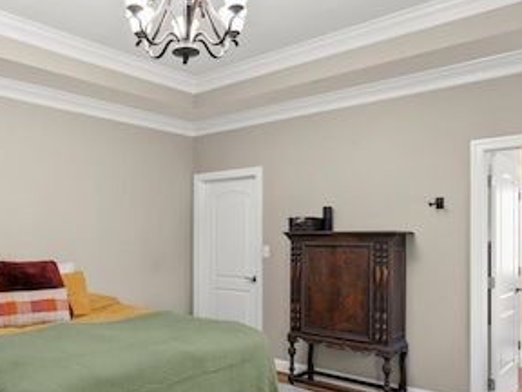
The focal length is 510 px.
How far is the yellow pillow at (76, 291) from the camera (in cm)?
414.1
